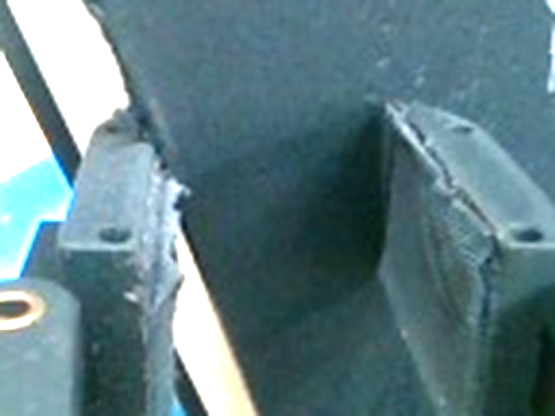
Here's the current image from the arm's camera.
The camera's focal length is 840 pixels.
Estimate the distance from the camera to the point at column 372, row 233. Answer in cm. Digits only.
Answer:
10.6
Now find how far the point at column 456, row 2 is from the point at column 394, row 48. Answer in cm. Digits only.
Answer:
1.2
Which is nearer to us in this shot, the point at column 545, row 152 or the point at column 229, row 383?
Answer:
point at column 229, row 383
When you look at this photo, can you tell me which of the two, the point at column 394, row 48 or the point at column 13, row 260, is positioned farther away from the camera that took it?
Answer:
point at column 13, row 260
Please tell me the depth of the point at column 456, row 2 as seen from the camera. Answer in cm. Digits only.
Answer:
10.9
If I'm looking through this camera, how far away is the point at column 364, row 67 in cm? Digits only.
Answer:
10.2
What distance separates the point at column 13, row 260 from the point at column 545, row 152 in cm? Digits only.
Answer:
14.4
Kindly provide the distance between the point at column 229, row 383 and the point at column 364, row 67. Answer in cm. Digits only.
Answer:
4.1
